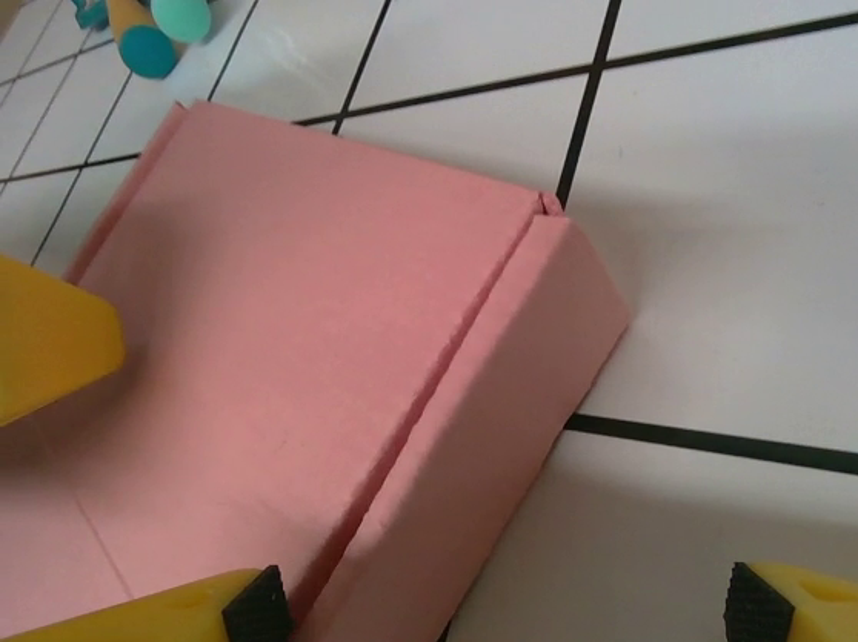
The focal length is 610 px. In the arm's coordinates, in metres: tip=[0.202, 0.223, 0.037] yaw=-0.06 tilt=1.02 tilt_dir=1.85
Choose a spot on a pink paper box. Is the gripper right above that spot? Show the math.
Pink paper box: pixel (371, 330)
Spot straight below the gripper: (579, 613)
Gap right in the picture: about -0.019 m
Gap up in the picture: about 0.047 m
Picture right, in the arm's axes = (cos(yaw), sin(yaw)) = (cos(-0.06), sin(-0.06)) = (0.998, -0.060)
Picture up, in the arm's axes = (-sin(yaw), cos(yaw)) = (0.060, 0.998)
Move = gap right * picture right + gap up * picture up = -0.019 * (0.998, -0.060) + 0.047 * (0.060, 0.998) = (-0.016, 0.048) m
Goal = tip + move = (0.202, 0.223) + (-0.016, 0.048) = (0.186, 0.271) m
Length of the move = sqrt((-0.016)^2 + 0.048^2) = 0.051 m
Lined up (within 0.02 m)? 0.051 >= 0.02, so no
